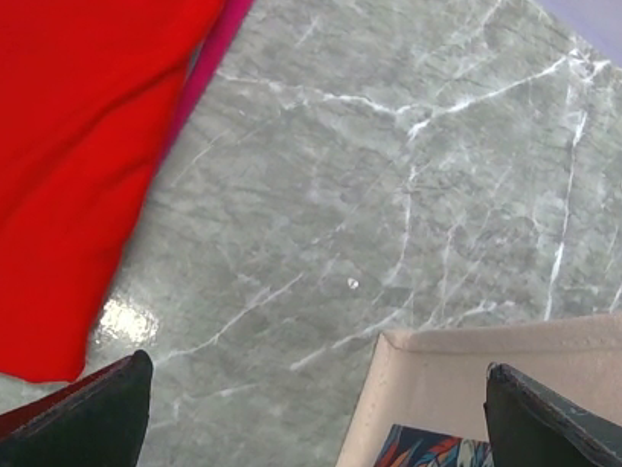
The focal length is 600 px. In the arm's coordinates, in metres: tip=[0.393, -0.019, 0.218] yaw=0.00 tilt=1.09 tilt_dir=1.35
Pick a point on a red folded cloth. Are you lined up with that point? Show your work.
Red folded cloth: pixel (6, 132)
Going straight down, the gripper lands at: (188, 387)
Gap right in the picture ≈ -0.096 m
Gap up in the picture ≈ 0.111 m
Picture right, in the arm's axes = (cos(yaw), sin(yaw)) = (cos(0.00), sin(0.00)) = (1.000, 0.000)
Picture up, in the arm's axes = (-sin(yaw), cos(yaw)) = (0.000, 1.000)
Move = gap right × picture right + gap up × picture up = -0.096 × (1.000, 0.000) + 0.111 × (0.000, 1.000) = (-0.096, 0.111) m
Target = tip + move = (0.393, -0.019) + (-0.096, 0.111) = (0.297, 0.092) m
Distance to move = √((-0.096)² + 0.111²) = 0.147 m
Lined up (within 0.02 m)? 0.147 ≥ 0.02, so no
